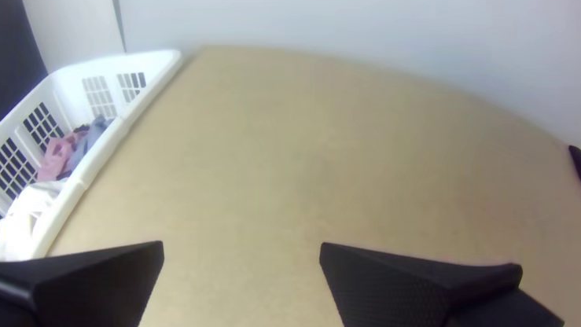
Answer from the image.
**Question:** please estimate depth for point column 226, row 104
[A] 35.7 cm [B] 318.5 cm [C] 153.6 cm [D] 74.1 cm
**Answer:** A

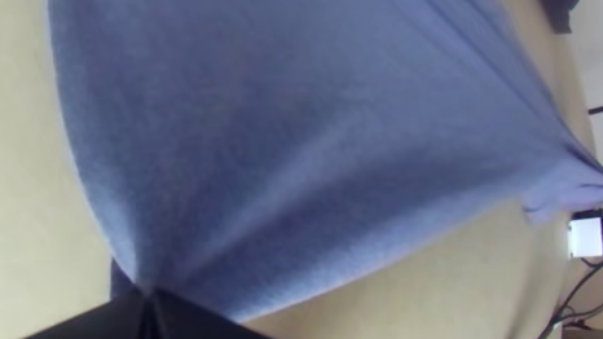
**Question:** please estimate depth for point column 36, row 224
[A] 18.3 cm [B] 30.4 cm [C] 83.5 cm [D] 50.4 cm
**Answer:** A

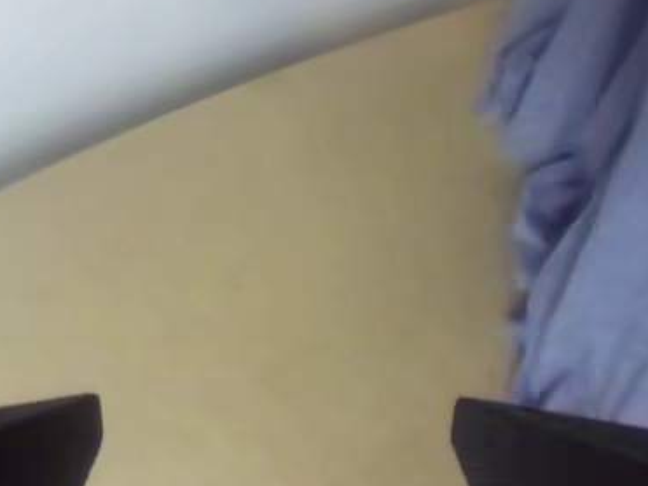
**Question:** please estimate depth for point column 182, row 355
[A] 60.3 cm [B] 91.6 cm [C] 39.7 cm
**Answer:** C

